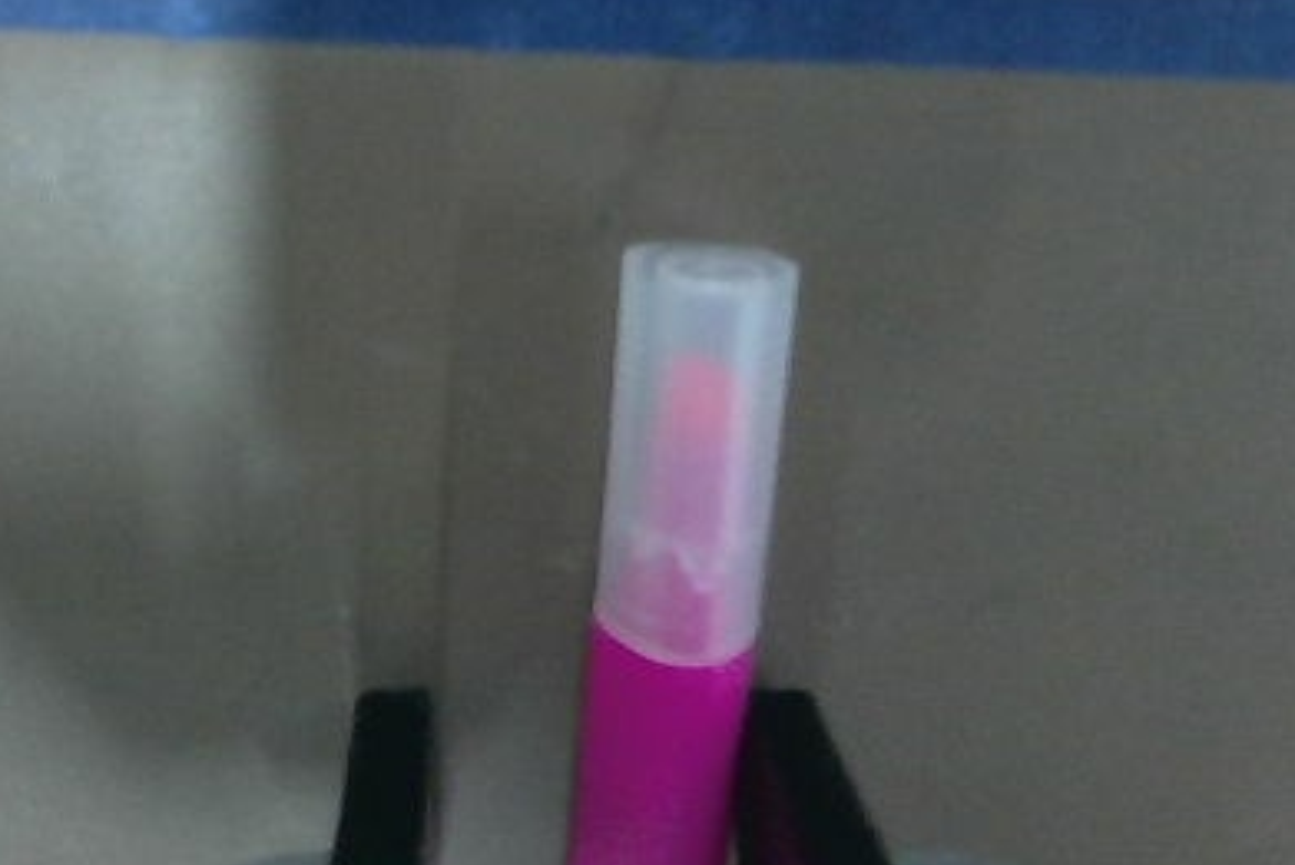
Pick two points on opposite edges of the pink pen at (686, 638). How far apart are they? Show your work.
Actual size ≈ 1.5 cm
Edge pixels: (595, 630), (754, 645)
Size in the image = √((754 − 595)² + (645 − 630)²) = 160 px
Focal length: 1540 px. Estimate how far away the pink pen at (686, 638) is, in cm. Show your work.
Distance = focal length × actual size ÷ size in the image = 1540 × 1.5 ÷ 160 = 14.4 cm
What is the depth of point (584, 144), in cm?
14.1
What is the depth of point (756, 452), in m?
0.14
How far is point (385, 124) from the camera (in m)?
0.14
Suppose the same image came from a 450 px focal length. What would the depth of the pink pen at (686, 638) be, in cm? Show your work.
Distance = focal length × actual size ÷ size in the image = 450 × 1.5 ÷ 160 = 4.2 cm
